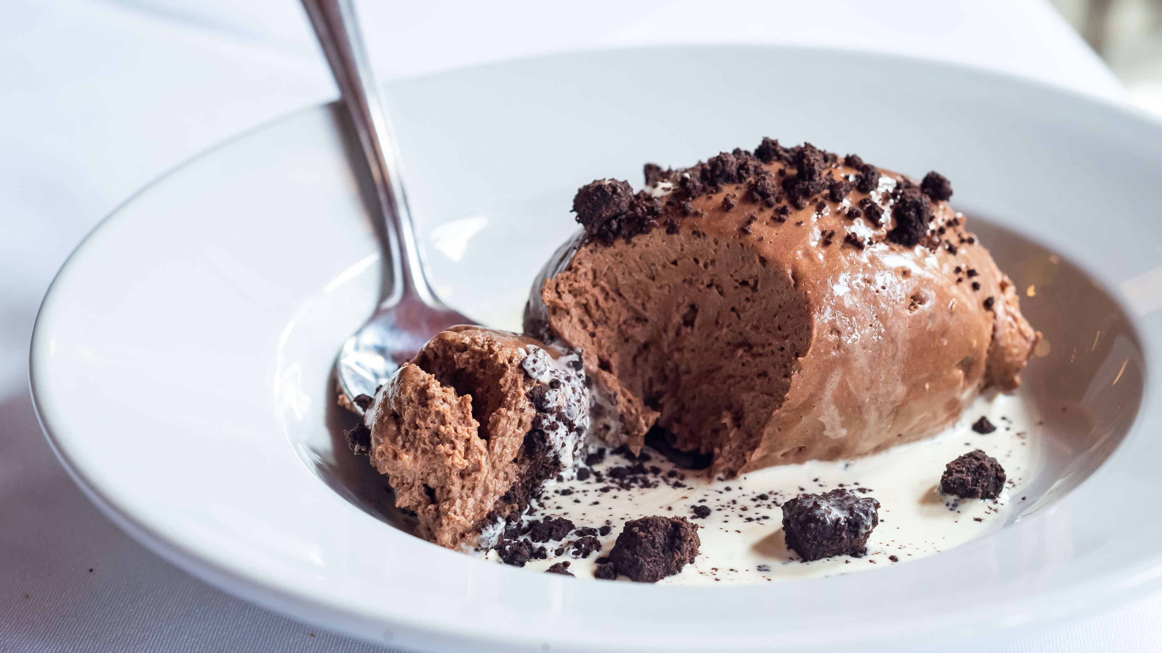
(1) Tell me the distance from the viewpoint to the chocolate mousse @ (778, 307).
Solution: Approx. 23.3 cm.
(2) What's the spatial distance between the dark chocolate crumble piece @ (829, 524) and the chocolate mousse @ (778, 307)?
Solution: Approx. 3.7 cm.
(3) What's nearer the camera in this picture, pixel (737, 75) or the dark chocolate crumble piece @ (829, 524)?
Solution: The dark chocolate crumble piece @ (829, 524).
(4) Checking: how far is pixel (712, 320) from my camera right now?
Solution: Approx. 24.3 cm.
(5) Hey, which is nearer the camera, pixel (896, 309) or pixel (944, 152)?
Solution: Pixel (896, 309).
